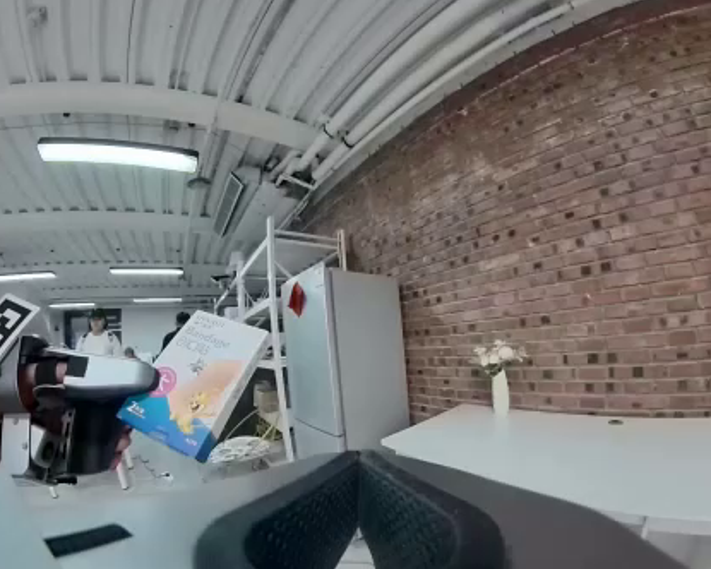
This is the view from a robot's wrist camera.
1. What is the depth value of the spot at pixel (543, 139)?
around 1003mm
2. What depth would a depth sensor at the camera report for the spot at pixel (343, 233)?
around 2108mm
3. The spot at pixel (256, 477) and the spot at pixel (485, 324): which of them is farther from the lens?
the spot at pixel (485, 324)
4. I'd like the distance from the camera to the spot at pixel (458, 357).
around 1279mm
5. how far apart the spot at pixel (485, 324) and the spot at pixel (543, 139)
around 922mm
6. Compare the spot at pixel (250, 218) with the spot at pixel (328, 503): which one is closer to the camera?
the spot at pixel (328, 503)
